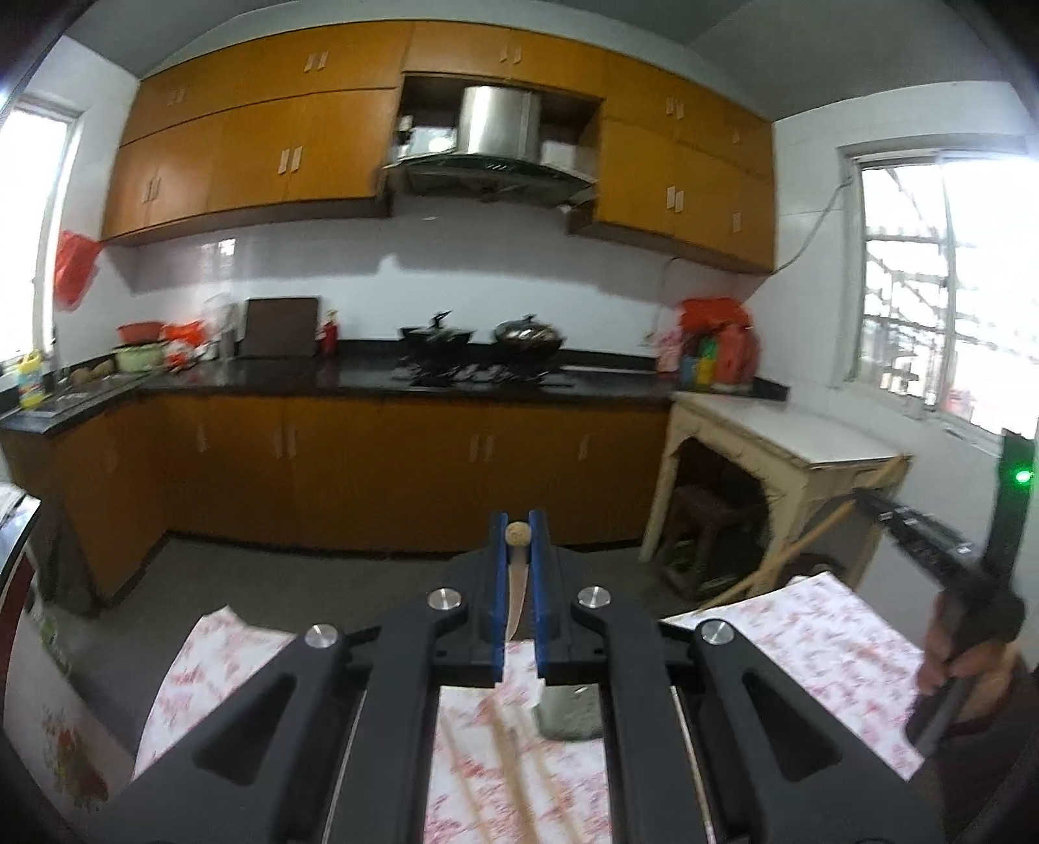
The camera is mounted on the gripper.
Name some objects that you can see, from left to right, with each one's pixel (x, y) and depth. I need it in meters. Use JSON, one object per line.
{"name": "red plastic bag", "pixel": [193, 334], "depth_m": 1.508}
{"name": "dark cutting board", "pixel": [287, 327], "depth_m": 1.670}
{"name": "red bottle", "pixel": [330, 334], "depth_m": 1.717}
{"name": "black wok", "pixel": [435, 341], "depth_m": 1.500}
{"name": "silver range hood", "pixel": [495, 156], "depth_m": 1.268}
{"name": "wooden stool", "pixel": [693, 508], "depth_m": 1.396}
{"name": "red plastic bag", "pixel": [704, 315], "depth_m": 1.966}
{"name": "yellow bottle", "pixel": [705, 371], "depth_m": 2.000}
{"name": "white table", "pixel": [802, 459], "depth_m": 0.875}

